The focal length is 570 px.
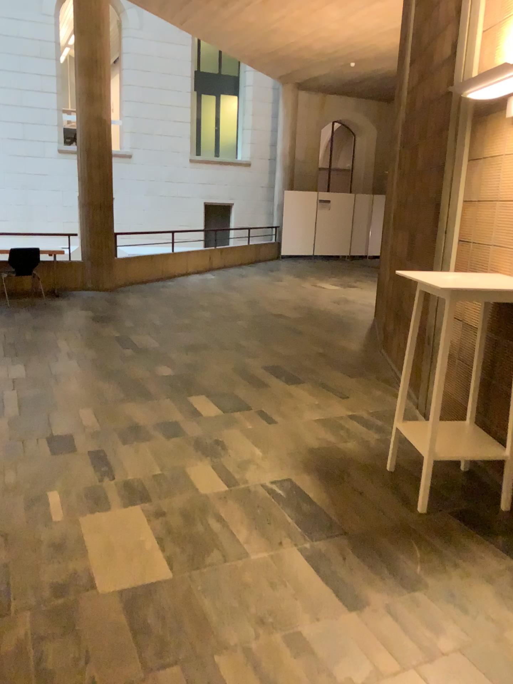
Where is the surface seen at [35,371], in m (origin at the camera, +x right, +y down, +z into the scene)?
(-1.92, 0.27, 4.90)

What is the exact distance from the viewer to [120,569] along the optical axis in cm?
236

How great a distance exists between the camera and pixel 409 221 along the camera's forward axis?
4.73m

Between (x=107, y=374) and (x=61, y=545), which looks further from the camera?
(x=107, y=374)

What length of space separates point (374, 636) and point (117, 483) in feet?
5.16

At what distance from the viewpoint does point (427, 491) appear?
291 cm

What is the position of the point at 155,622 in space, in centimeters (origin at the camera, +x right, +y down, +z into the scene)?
(-37, 103, 208)

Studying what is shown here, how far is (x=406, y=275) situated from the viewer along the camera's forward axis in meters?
2.99

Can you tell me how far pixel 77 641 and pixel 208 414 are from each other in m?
2.27

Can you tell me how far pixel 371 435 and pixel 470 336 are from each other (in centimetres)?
94

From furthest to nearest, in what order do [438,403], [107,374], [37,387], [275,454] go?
[107,374]
[37,387]
[275,454]
[438,403]

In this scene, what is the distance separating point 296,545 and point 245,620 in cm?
54

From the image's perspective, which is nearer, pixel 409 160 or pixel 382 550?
pixel 382 550

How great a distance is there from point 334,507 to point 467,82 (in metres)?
2.70

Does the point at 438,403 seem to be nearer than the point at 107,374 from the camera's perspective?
Yes

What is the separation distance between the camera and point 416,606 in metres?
2.22

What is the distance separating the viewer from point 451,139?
3.92 meters

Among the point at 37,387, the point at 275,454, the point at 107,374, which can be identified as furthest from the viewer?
the point at 107,374

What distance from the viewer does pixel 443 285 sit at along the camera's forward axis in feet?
9.09

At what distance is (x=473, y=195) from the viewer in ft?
11.7

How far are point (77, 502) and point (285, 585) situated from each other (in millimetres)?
1163

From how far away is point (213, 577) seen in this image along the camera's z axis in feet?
7.69

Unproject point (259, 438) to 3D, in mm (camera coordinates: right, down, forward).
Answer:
(10, 654, 3783)
